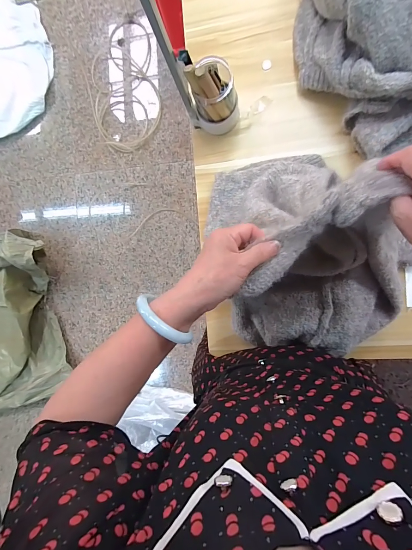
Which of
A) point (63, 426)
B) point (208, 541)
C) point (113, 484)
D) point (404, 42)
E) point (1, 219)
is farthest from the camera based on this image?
point (1, 219)

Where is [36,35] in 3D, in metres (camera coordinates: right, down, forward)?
(-0.834, -1.178, 1.392)

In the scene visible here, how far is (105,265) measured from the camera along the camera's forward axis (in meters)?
1.402

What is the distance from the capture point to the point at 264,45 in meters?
0.552

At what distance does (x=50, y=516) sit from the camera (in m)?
0.193

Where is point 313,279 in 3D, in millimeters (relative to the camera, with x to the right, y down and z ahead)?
(177, 8, 463)

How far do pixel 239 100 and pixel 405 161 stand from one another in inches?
16.18

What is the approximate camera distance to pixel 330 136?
1.760 feet

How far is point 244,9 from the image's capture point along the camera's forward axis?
0.581m

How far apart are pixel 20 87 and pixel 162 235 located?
3.442ft

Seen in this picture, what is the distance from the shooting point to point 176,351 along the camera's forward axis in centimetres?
135.5

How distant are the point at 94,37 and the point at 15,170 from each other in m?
0.754

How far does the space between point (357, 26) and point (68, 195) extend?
1349mm

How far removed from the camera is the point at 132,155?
53.16 inches

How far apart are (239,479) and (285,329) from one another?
1.029 ft

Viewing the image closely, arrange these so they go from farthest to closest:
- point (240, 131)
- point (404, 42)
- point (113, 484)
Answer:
point (240, 131) → point (404, 42) → point (113, 484)

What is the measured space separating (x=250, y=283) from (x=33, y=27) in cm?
187.8

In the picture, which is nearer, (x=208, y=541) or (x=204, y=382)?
(x=208, y=541)

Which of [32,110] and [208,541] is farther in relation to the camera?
[32,110]

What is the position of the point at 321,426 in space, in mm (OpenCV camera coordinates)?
(95, 125, 233)

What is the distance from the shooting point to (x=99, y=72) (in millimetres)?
1338

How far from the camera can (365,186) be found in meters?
0.285

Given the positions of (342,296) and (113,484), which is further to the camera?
(342,296)
